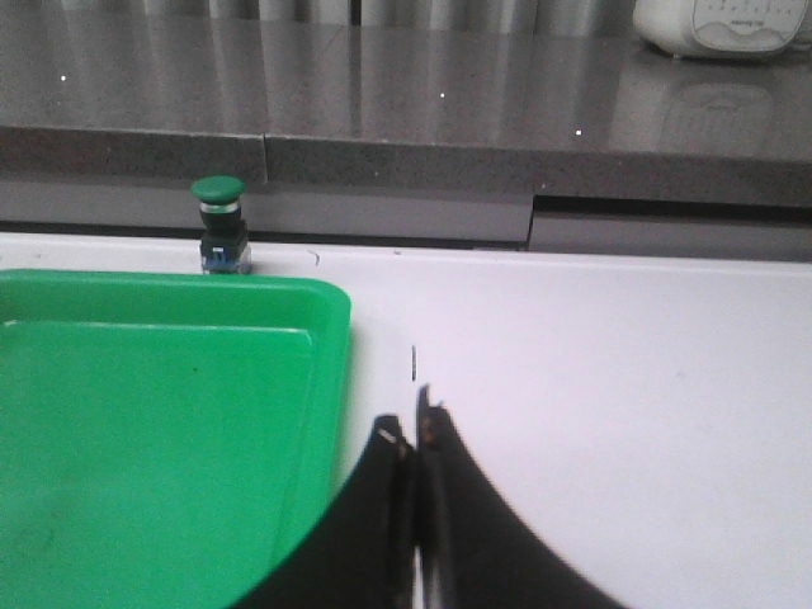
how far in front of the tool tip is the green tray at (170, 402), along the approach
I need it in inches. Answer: 8.5 in.
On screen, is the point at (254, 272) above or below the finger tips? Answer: Above.
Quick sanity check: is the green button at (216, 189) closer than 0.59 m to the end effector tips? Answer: Yes.
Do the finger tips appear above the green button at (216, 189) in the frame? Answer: No.
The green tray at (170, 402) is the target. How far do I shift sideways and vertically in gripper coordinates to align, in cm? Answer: Left by 13.7 cm and down by 11.6 cm.
